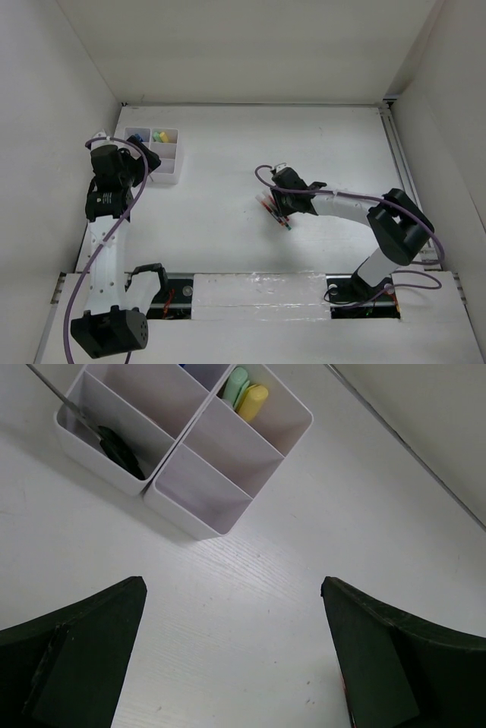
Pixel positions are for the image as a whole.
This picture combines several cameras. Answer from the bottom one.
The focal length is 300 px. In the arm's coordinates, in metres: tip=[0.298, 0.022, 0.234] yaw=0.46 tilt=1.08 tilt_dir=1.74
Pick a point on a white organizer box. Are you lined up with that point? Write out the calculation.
White organizer box: at (201, 508)
Where the gripper would land if lowered straight down: (151, 584)
Gap right in the image ≈ 0.058 m
Gap up in the image ≈ 0.097 m
Image right, in the arm's axes = (cos(yaw), sin(yaw)) = (cos(0.46), sin(0.46)) = (0.896, 0.444)
Image up, in the arm's axes = (-sin(yaw), cos(yaw)) = (-0.444, 0.896)
Move = gap right × image right + gap up × image up = 0.058 × (0.896, 0.444) + 0.097 × (-0.444, 0.896) = (0.009, 0.113) m
Target = tip + move = (0.298, 0.022) + (0.009, 0.113) = (0.307, 0.135) m
Length of the move = √(0.009² + 0.113²) = 0.113 m
Lined up (within 0.02 m)? 0.113 ≥ 0.02, so no
